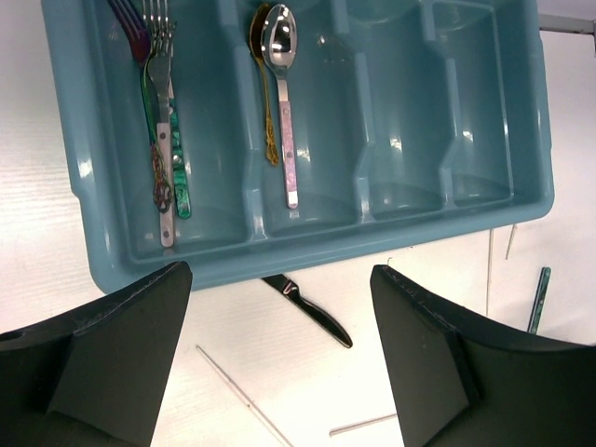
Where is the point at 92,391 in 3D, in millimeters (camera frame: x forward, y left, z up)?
(79, 44, -36)

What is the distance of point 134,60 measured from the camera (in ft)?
1.081

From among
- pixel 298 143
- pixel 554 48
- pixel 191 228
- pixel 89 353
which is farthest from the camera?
pixel 554 48

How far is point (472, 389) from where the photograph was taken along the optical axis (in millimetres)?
67

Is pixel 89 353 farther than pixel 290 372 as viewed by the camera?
No

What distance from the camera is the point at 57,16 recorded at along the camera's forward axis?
0.788ft

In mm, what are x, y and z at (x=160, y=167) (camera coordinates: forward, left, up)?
(334, 123, 57)

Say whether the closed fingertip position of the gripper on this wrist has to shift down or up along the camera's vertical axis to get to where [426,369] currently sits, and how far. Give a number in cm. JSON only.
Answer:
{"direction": "down", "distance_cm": 1.8}

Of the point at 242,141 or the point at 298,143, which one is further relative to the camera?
the point at 298,143

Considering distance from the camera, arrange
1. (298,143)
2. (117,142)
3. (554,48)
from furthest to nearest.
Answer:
(554,48), (298,143), (117,142)

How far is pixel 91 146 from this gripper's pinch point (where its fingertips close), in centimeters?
18.3

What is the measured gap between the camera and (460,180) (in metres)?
0.497

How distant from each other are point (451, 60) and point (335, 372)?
38.1 cm

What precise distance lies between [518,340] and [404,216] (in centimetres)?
35.1

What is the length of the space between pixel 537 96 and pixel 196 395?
0.521m

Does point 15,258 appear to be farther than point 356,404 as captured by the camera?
No

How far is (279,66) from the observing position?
1.254 ft

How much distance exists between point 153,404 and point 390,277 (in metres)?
0.087

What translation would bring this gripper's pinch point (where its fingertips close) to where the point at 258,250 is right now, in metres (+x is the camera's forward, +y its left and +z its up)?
(0.164, 0.025, -0.002)

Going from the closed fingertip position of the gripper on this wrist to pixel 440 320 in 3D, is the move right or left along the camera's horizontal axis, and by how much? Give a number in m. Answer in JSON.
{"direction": "right", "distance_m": 0.040}

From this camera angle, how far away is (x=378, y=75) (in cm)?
43.5

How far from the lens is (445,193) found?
0.430 m

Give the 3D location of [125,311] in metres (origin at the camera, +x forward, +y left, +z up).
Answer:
(0.093, 0.044, -0.021)

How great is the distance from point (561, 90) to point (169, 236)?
2.180ft

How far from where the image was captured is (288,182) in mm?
392

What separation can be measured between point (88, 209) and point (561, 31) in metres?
0.761

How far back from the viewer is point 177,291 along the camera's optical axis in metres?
0.135
